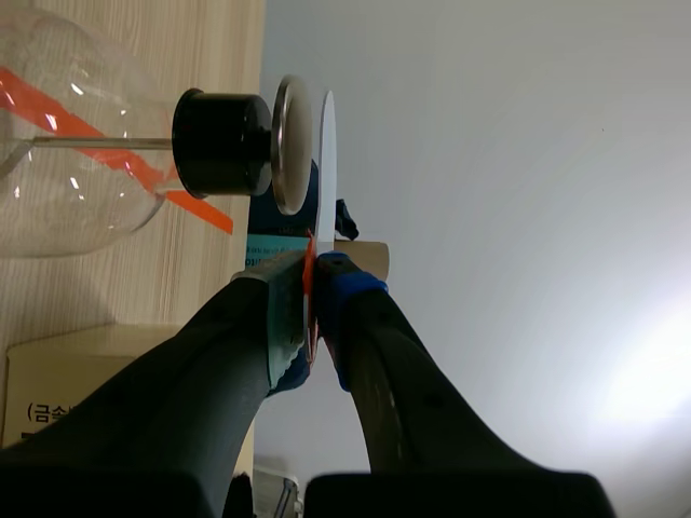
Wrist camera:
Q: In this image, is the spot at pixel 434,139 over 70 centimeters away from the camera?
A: yes
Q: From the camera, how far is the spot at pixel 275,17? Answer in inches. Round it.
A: 40 inches
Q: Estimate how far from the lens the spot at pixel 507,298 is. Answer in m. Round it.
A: 1.36 meters
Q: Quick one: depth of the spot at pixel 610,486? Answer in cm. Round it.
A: 194 centimeters
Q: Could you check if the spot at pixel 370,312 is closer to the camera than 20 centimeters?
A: yes
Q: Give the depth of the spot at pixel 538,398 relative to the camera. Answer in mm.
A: 1627 millimeters
